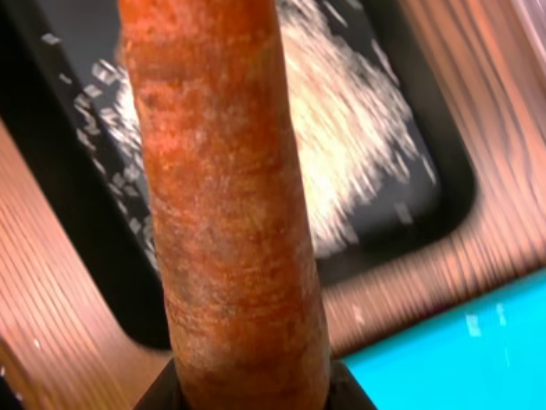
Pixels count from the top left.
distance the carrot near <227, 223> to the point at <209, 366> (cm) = 2.3
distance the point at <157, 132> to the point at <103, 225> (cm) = 20.2
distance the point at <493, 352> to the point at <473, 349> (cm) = 1.0
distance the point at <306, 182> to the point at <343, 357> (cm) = 10.4
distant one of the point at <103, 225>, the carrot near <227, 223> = point at <103, 225>
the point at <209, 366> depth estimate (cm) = 7.1
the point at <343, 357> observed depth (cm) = 25.5
